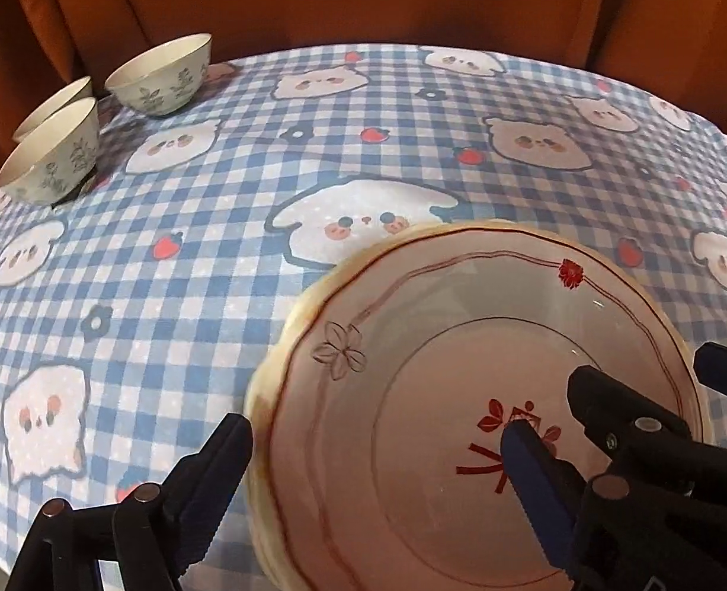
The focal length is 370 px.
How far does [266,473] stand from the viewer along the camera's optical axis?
0.337 feet

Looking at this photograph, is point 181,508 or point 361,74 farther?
point 361,74

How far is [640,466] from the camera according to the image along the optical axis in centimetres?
6.0

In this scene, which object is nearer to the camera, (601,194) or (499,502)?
(499,502)

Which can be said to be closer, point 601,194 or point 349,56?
point 601,194

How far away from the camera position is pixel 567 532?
0.057 metres

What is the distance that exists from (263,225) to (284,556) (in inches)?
7.59

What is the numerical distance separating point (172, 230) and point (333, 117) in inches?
6.72

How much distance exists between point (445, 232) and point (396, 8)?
39.2 cm

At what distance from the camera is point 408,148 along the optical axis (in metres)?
0.272

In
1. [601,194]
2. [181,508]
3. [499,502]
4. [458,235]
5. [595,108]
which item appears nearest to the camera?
[181,508]

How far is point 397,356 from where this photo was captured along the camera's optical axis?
14.1 centimetres

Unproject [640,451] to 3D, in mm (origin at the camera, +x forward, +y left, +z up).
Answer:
(61, -65, -35)

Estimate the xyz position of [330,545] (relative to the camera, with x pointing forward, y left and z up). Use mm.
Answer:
(95, 11, -78)

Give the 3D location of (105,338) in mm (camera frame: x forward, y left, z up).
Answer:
(189, 165, -24)

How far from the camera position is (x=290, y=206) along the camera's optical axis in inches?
9.39

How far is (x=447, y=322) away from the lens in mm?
150

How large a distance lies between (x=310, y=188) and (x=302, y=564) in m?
0.223

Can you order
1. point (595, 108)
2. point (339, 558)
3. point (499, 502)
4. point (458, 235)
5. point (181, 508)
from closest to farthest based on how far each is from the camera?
point (181, 508), point (339, 558), point (499, 502), point (458, 235), point (595, 108)

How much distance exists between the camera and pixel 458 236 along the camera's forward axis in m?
0.151

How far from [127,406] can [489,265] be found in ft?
0.658

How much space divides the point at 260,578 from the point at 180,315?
0.490 ft

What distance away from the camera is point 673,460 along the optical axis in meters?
0.053
